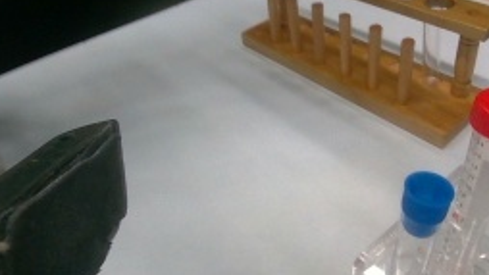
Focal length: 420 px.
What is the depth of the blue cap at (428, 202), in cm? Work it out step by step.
Actual size ~ 2.2 cm
Endpoints: (428, 172), (428, 235)
Size in the image = 235 - 172 = 63 px
Depth = focal length * actual size / size in the image = 420 * 2.2 / 63 = 14.7 cm
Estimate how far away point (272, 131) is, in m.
0.346
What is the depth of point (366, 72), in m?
0.371
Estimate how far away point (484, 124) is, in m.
0.154
